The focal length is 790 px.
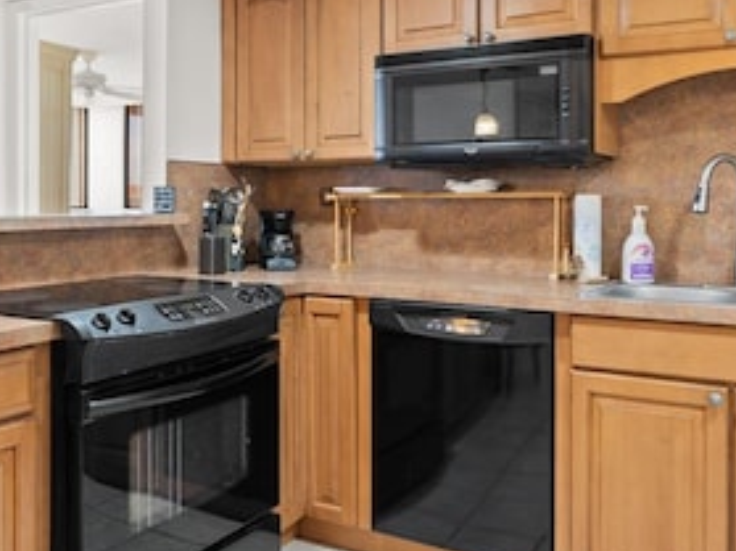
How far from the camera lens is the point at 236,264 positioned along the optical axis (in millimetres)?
3021

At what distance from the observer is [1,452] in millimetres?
1737

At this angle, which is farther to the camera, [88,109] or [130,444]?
[88,109]

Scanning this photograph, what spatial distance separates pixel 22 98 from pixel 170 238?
1.19 metres

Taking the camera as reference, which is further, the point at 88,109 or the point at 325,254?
the point at 88,109

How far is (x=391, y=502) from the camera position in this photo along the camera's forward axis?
2625 millimetres

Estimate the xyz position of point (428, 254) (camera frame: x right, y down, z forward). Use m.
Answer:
(0.24, -0.10, 3.13)

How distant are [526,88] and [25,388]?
1.72 m

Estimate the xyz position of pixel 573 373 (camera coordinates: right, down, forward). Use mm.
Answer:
(576, 262, 2300)

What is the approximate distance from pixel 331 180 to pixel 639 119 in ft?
4.13

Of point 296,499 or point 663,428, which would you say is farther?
point 296,499

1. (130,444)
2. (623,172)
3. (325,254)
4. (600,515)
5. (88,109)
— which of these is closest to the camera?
(130,444)

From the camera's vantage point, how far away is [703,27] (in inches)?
91.8

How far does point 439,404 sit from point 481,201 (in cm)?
88

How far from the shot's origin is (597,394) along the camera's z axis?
89.4 inches

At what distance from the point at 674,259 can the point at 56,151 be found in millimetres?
2867

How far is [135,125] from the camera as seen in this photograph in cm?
578

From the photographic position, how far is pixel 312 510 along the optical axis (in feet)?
9.07

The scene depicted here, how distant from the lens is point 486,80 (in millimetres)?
2609

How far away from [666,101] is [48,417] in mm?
2133

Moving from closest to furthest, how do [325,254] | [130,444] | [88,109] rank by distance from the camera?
[130,444] < [325,254] < [88,109]

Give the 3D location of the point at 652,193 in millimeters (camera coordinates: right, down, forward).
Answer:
(966, -290, 2711)

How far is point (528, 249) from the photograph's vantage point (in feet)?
9.63
